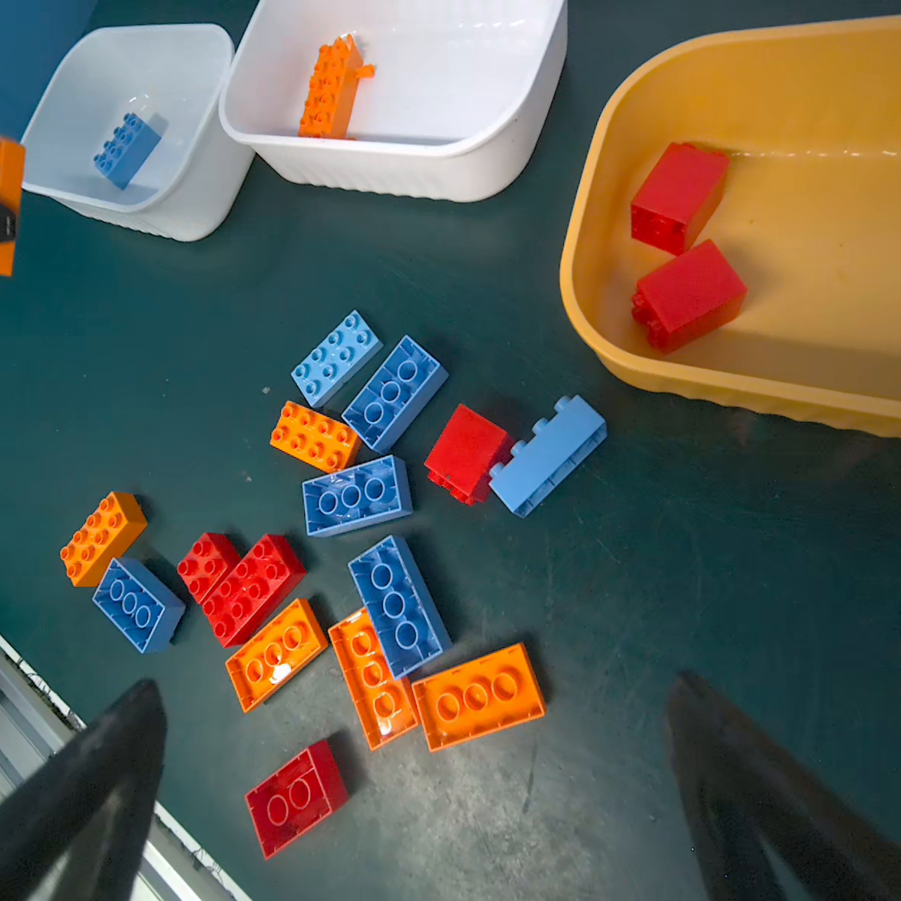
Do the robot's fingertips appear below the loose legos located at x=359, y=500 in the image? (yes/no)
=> Yes.
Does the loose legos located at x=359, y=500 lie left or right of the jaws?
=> Left, I think.
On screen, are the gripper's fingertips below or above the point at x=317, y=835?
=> The gripper's fingertips appear above the point at x=317, y=835 in the picture.
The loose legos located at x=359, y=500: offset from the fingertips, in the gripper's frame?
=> Go 0.025m left, 0.085m down and 0.198m forward.
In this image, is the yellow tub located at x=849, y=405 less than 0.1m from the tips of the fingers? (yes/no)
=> no
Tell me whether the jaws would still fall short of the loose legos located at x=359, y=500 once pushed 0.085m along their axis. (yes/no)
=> yes
